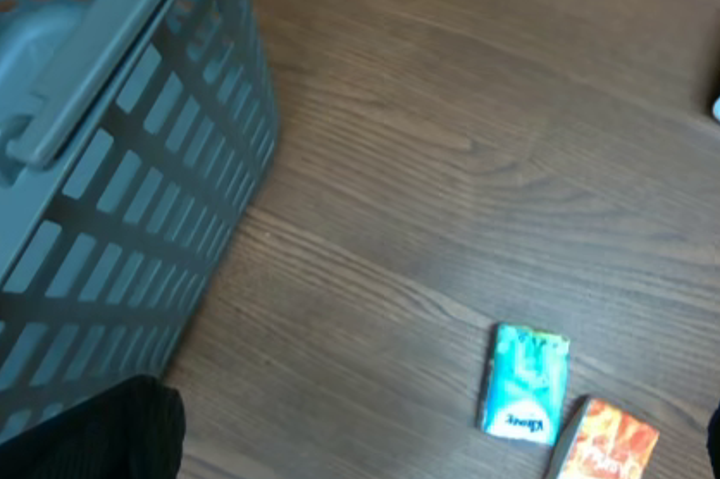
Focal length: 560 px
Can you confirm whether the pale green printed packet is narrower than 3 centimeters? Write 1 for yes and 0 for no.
0
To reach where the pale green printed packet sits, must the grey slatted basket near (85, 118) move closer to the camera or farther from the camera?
Farther
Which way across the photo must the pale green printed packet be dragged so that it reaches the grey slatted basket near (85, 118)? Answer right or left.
Left
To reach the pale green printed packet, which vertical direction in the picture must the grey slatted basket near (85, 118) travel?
Down
